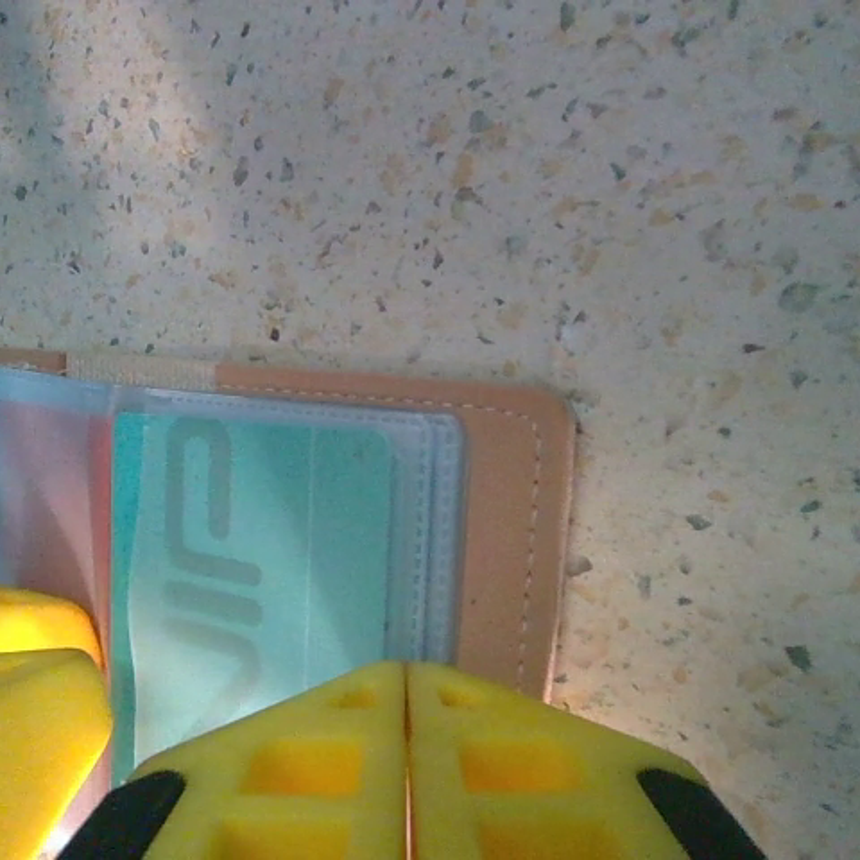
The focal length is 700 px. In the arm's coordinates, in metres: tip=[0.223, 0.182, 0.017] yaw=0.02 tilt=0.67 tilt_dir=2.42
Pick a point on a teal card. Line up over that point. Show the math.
Teal card: pixel (287, 538)
Spot straight below the gripper: (441, 674)
Offset right in the picture ~ -0.021 m
Offset up in the picture ~ 0.019 m
Picture right, in the arm's axes = (cos(yaw), sin(yaw)) = (cos(0.02), sin(0.02)) = (1.000, 0.020)
Picture up, in the arm's axes = (-sin(yaw), cos(yaw)) = (-0.020, 1.000)
Move = offset right * picture right + offset up * picture up = -0.021 * (1.000, 0.020) + 0.019 * (-0.020, 1.000) = (-0.021, 0.019) m
New position = tip + move = (0.223, 0.182) + (-0.021, 0.019) = (0.202, 0.201) m
Length of the move = sqrt((-0.021)**2 + 0.019**2) = 0.028 m
Lined up before moving (within 0.02 m)? 0.028 >= 0.02, so no
